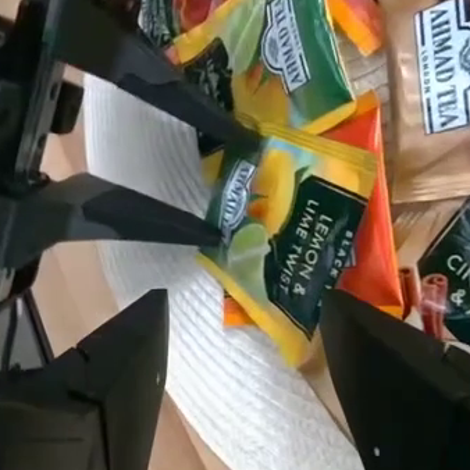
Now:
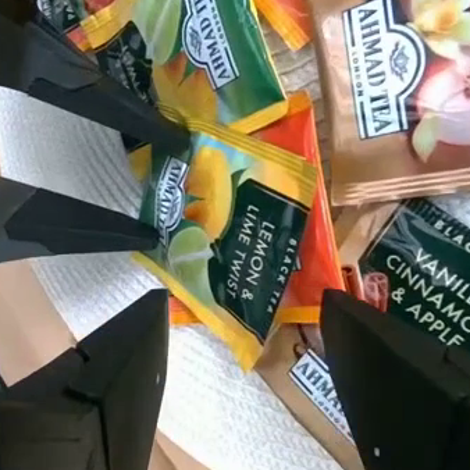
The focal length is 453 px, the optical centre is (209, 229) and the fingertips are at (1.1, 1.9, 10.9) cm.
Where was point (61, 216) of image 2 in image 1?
[134, 206]
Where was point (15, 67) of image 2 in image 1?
[111, 61]
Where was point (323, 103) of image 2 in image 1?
[390, 106]
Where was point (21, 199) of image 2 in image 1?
[100, 189]
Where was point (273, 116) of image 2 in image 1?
[341, 116]
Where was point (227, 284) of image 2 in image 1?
[281, 279]
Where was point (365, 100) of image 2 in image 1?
[431, 96]
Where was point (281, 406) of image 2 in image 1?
[327, 418]
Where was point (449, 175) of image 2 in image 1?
out of view
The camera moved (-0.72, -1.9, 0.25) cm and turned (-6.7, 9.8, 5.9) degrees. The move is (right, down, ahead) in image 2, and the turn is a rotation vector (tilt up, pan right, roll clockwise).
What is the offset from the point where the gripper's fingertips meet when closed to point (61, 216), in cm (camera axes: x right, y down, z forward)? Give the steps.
Same point in image 1: (134, 206)
Lens distortion: small
Without the rotation = (134, 206) rotated by (6.7, -9.8, -5.9) degrees = (45, 163)
Shift in y = 163 − 216 = -53 px
Pixels from centre = 163 − 229 = -66 px
Depth = (focal length × move down − pixels from centre × move ahead) / shift = (453 × (-1.9) − (-66) × 0.25) / (-53) = (-860.7 − (-16.5)) / (-53) = -844.2 / (-53) = 15.9 cm
Right of the camera = (x − centre x) × depth / focal length = (61 − 209) × 15.9 / 453 = -5.2 cm
Down from the camera = (y − centre y) × depth / focal length = (216 − 229) × 15.9 / 453 = -0.5 cm
From the fingertips = (right, down, depth) − fingertips = (-5.2, -0.5, 15.9) − (1.1, 1.9, 10.9) = (-6.3, -2.4, 5.0) cm
Between the fingers? no
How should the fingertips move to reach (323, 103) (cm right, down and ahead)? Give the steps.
Same point in image 1: (390, 106)
Lens distortion: small
Without the rotation = (390, 106) rotated by (6.7, -9.8, -5.9) degrees = (295, 41)
Shift in y = 41 − 103 = -62 px
Pixels from centre = 41 − 229 = -188 px
Depth = (focal length × move down − pixels from centre × move ahead) / shift = (453 × (-1.9) − (-188) × 0.25) / (-62) = (-860.7 − (-47)) / (-62) = -813.7 / (-62) = 13.1 cm
Right of the camera = (x − centre x) × depth / focal length = (323 − 209) × 13.1 / 453 = 3.3 cm
Down from the camera = (y − centre y) × depth / focal length = (103 − 229) × 13.1 / 453 = -3.6 cm
From the fingertips = (right, down, depth) − fingertips = (3.3, -3.6, 13.1) − (1.1, 1.9, 10.9) = (2.2, -5.5, 2.2) cm
Between the fingers? no
